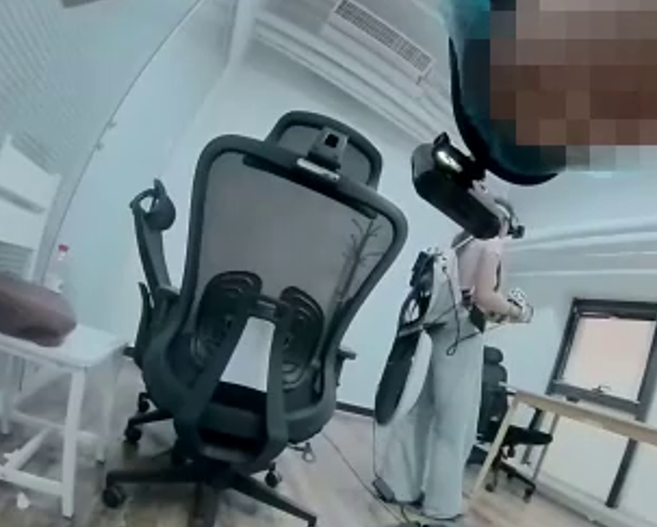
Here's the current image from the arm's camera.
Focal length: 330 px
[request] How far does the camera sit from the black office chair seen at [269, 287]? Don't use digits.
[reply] three feet
